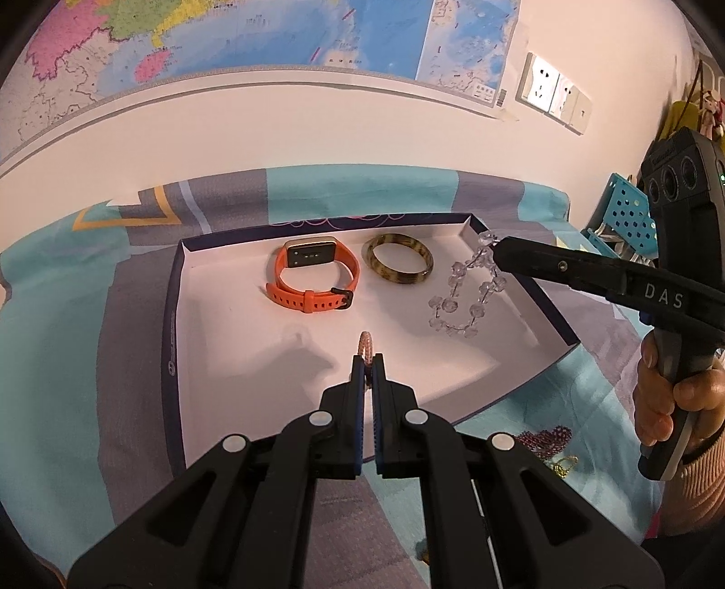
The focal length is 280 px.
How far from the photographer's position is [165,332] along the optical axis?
0.14m

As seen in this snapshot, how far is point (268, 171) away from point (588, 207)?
85.4 cm

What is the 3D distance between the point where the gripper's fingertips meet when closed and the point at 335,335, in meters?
0.07

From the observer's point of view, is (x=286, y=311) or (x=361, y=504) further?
(x=286, y=311)

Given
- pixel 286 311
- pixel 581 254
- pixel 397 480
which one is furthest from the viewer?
pixel 286 311

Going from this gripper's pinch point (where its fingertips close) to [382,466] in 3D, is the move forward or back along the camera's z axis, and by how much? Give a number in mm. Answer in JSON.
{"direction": "back", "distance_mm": 64}

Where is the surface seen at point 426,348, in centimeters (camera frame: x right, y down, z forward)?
(4.5, 4.1, 19.8)

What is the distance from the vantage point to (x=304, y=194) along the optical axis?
284mm

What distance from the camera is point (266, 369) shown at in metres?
0.16

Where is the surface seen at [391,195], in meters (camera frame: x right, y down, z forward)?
(0.033, -0.119, 0.328)

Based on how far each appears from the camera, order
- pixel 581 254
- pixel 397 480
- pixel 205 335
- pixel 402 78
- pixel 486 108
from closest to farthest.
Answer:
pixel 581 254 → pixel 397 480 → pixel 205 335 → pixel 402 78 → pixel 486 108

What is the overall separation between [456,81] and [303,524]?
1.304 ft

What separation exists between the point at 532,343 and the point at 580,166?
0.55 m

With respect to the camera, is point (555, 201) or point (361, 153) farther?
point (555, 201)

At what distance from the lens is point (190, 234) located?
257 millimetres

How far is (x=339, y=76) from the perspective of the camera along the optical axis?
8.62 inches

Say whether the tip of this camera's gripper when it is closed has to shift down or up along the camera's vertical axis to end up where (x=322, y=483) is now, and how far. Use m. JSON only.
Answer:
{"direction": "down", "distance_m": 0.070}

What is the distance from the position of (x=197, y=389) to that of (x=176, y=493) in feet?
0.38

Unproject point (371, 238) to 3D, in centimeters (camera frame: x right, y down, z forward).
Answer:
(0.6, -5.1, 26.5)

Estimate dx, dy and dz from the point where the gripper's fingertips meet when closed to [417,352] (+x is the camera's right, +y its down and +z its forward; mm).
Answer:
(38, 8, 64)

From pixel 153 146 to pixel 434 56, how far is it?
12.51 inches

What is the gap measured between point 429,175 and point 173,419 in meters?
0.37

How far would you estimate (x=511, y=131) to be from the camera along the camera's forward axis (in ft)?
1.11

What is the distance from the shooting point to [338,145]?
28.0 centimetres

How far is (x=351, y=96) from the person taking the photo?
0.24 metres

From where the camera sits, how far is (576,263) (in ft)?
0.34
